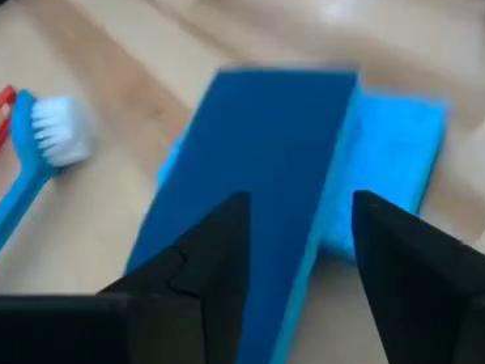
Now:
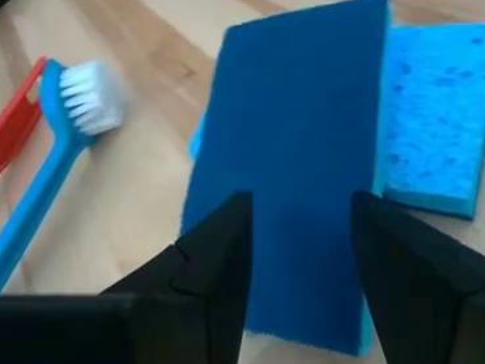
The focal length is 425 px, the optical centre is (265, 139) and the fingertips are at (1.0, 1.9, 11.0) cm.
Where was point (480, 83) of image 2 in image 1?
[423, 148]
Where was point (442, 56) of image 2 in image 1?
[392, 120]
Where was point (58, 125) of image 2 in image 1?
[26, 154]
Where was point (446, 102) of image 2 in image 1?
[393, 156]
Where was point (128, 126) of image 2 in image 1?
[95, 160]
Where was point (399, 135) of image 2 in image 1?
[349, 183]
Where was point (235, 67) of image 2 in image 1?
[216, 111]
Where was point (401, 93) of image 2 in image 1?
[355, 145]
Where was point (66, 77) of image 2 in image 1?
[38, 109]
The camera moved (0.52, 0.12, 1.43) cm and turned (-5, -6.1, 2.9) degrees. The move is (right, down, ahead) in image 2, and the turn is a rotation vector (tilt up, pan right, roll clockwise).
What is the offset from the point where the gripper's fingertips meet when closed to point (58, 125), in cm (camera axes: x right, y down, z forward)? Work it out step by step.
In image 1: (26, 154)
Lens distortion: small
Without the rotation = (26, 154) rotated by (5, 6.1, -2.9) degrees = (83, 127)
Disparity in x = 83 - 58 = 25 px
Pixels from centre = 83 - 265 = -182 px
Depth = (focal length × move right - pixels from centre × move ahead) / disparity = (425 × 0.52 - (-182) × 1.43) / 25 = (221 - (-260.26)) / 25 = 481.26 / 25 = 19.3 cm
Right of the camera = (x - centre x) × depth / focal length = (58 - 265) × 19.3 / 425 = -9.4 cm
Down from the camera = (y - centre y) × depth / focal length = (125 - 139) × 19.3 / 425 = -0.6 cm
From the fingertips = (right, down, depth) - fingertips = (-9.4, -0.6, 19.3) - (1.0, 1.9, 11.0) = (-10.4, -2.5, 8.3) cm
Would closing now pinch that exact spot? no
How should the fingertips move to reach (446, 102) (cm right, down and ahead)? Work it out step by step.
In image 1: (393, 156)
Lens distortion: small
Without the rotation = (393, 156) rotated by (5, 6.1, -2.9) degrees = (444, 111)
Disparity in y = 111 - 102 = 9 px, too small to triangulate
Estimated depth ≈ 12.5 cm
Right of the camera = (x - centre x) × depth / focal length = (446 - 265) × 12.5 / 425 = 5.3 cm
Down from the camera = (y - centre y) × depth / focal length = (102 - 139) × 12.5 / 425 = -1.1 cm
From the fingertips = (right, down, depth) - fingertips = (5.3, -1.1, 12.5) - (1.0, 1.9, 11.0) = (4.3, -3.0, 1.5) cm
Would closing now pinch that exact spot? no
